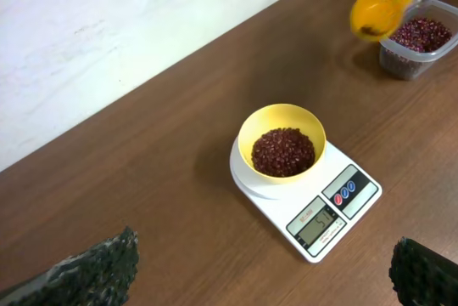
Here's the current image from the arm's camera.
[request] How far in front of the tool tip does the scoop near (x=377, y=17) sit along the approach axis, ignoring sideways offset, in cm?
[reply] 34.7 cm.
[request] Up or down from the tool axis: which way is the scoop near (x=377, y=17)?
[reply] Up.
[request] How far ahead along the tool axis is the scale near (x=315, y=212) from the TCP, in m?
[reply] 0.241 m.
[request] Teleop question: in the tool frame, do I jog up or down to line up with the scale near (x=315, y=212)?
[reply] Down.
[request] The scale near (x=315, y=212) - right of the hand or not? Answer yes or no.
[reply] Yes.
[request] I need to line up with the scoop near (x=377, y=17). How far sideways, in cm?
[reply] 14.6 cm to the right.
